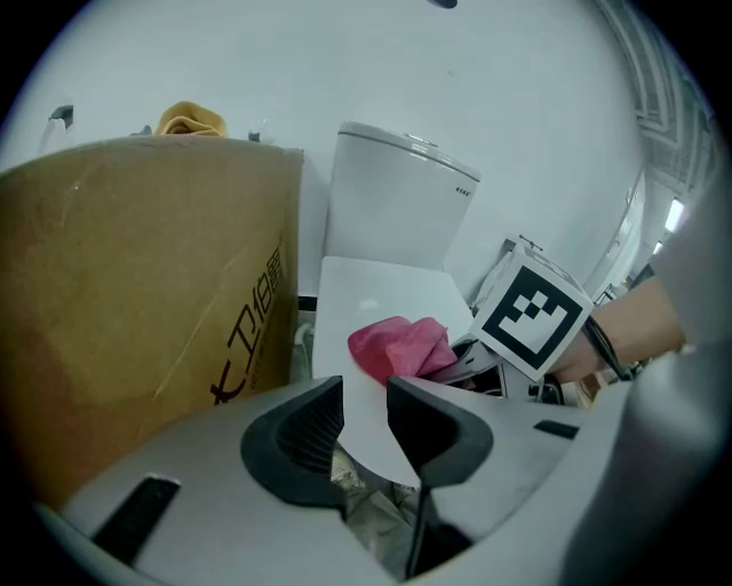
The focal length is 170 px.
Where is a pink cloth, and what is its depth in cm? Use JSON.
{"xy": [390, 347], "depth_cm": 19.9}
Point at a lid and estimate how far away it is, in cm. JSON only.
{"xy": [410, 143], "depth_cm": 28.3}
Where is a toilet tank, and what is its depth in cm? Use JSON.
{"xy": [400, 196], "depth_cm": 35.8}
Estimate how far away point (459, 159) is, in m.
0.480
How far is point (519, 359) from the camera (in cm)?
9.0
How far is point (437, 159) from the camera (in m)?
0.309
